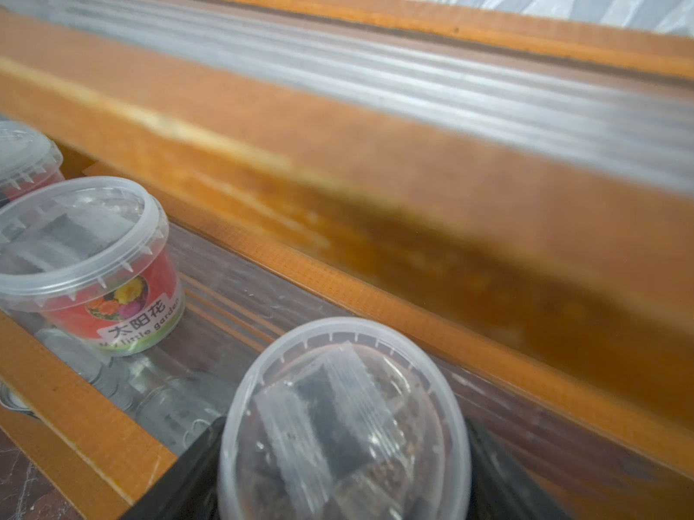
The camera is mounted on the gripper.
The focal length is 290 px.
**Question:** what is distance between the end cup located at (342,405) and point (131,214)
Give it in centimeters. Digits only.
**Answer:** 12.9

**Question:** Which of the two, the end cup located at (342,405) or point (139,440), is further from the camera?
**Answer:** point (139,440)

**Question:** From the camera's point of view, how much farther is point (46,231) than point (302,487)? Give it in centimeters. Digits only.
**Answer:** 5.6

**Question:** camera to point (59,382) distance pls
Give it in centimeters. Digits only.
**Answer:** 14.1

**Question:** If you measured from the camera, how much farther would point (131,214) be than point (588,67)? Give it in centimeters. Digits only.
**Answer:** 6.4

